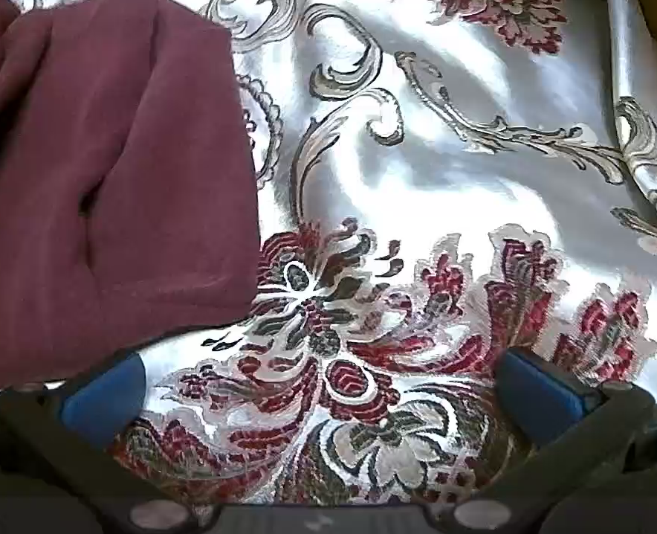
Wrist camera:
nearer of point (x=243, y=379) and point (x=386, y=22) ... point (x=243, y=379)
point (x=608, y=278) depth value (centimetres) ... 14.3
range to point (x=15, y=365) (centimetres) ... 16.3
